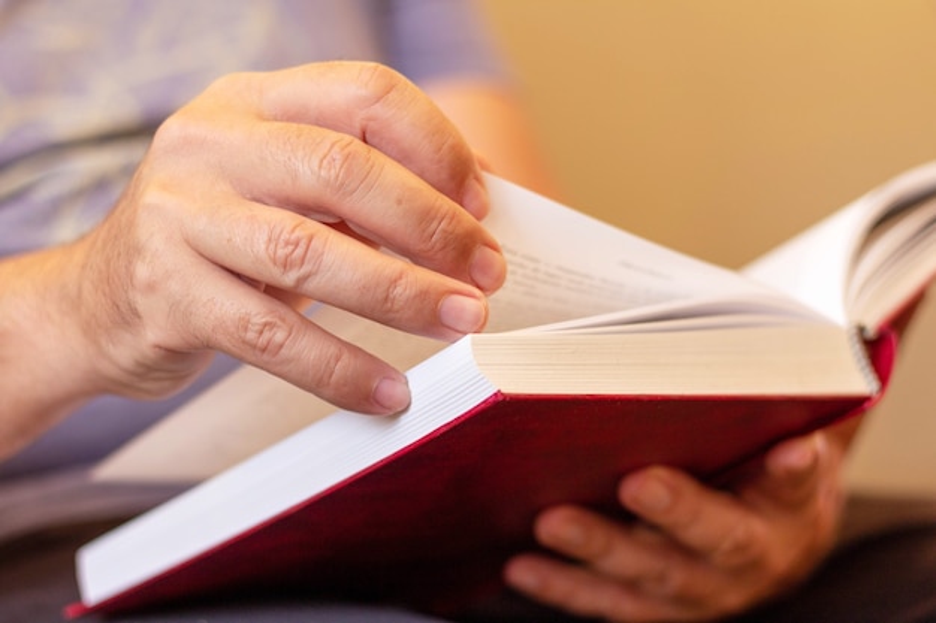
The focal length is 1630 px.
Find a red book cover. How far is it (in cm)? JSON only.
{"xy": [486, 493], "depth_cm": 35.5}
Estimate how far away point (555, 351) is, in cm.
30.6
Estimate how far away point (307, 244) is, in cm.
30.0
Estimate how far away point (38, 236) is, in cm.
49.4
